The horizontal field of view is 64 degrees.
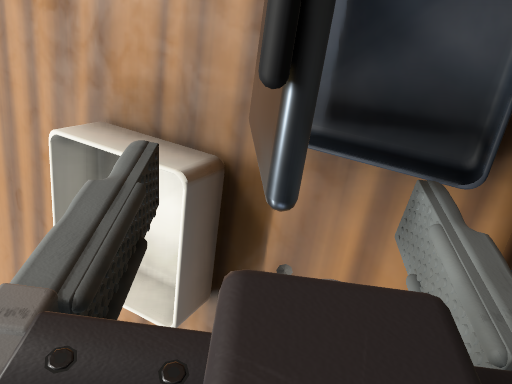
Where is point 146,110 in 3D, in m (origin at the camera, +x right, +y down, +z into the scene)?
(-0.086, -0.064, 0.324)

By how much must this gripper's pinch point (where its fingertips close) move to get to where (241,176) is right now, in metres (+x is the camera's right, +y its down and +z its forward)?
(-0.021, -0.011, 0.143)

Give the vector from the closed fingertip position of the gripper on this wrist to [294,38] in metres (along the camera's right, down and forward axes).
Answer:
(-0.001, -0.039, -0.053)

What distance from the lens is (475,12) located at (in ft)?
0.676

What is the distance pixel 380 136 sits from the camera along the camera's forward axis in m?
0.244

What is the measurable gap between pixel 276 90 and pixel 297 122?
18 mm

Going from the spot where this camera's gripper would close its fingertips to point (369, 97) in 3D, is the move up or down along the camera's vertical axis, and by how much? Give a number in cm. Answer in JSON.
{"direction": "up", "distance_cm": 5.5}

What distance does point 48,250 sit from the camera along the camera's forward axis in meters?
0.097

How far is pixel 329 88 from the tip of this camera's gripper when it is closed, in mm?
117

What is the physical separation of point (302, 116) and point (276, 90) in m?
0.018

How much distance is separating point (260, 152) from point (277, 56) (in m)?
0.058

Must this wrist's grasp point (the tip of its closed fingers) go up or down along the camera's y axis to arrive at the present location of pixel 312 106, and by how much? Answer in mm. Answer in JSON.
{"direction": "up", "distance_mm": 25}

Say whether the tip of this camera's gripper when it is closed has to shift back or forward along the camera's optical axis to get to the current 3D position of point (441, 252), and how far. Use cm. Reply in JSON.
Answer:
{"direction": "back", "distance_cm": 3.8}

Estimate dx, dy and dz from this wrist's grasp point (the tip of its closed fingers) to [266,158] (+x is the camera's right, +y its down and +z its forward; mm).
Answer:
(-7, -11, -18)

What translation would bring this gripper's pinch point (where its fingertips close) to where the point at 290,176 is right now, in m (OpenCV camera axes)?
(0.000, -0.005, -0.031)

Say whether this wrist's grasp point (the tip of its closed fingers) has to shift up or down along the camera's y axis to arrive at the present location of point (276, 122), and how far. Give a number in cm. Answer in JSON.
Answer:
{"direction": "up", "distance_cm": 2.1}

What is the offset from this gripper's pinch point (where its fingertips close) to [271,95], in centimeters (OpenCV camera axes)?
(-0.5, -3.4, -1.5)

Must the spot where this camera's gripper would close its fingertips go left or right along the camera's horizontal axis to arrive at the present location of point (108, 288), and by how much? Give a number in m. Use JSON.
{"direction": "left", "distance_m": 0.050}

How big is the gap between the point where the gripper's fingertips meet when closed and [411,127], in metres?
0.116

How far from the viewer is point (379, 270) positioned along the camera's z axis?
0.272 metres
